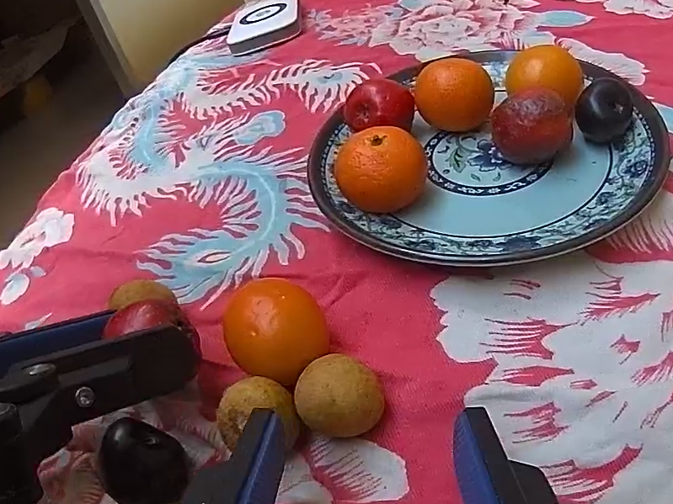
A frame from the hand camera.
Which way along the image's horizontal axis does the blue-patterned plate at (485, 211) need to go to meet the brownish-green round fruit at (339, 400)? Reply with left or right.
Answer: Left.
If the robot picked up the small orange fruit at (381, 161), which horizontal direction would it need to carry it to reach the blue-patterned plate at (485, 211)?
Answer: Right.
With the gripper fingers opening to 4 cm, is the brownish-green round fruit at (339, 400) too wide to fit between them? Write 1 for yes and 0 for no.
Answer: 0
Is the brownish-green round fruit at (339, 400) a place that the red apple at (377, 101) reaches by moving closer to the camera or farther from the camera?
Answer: Closer.
